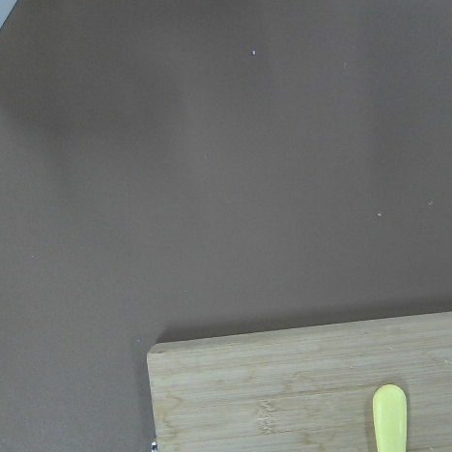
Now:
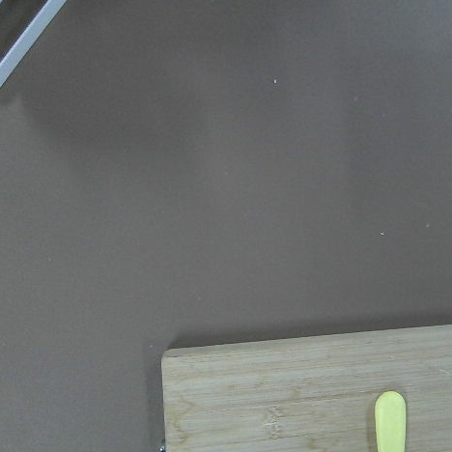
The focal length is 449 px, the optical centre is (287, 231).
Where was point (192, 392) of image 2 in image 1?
[180, 387]
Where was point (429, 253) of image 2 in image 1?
[433, 234]
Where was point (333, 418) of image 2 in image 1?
[329, 413]
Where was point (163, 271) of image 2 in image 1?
[146, 264]
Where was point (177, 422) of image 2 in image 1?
[166, 418]
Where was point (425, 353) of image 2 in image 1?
[428, 343]
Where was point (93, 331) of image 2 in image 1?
[79, 327]
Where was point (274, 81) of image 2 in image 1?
[253, 53]
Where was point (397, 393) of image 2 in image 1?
[396, 386]
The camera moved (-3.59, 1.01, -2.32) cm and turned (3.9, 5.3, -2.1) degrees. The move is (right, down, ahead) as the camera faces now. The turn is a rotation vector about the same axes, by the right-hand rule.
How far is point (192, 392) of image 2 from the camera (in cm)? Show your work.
In image 1: (180, 387)
Lens distortion: small
Corrected for the turn = (180, 387) rotated by (-3.9, -5.3, 2.1) degrees = (125, 422)
Disparity in x = 125 - 192 = -67 px
Pixels from centre = 125 - 287 = -162 px
Depth = (focal length · move right - pixels from centre · move ahead) / disparity = (449 · (-3.59) - (-162) · (-2.32)) / (-67) = (-1611.91 - 375.84) / (-67) = -1987.75 / (-67) = 29.7 cm
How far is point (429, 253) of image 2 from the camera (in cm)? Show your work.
In image 1: (433, 234)
Lens distortion: small
Corrected for the turn = (433, 234) rotated by (-3.9, -5.3, 2.1) degrees = (388, 269)
Disparity in x = 388 - 429 = -41 px
Pixels from centre = 388 - 287 = 101 px
Depth = (focal length · move right - pixels from centre · move ahead) / disparity = (449 · (-3.59) - 101 · (-2.32)) / (-41) = (-1611.91 - (-234.32)) / (-41) = -1377.59 / (-41) = 33.6 cm
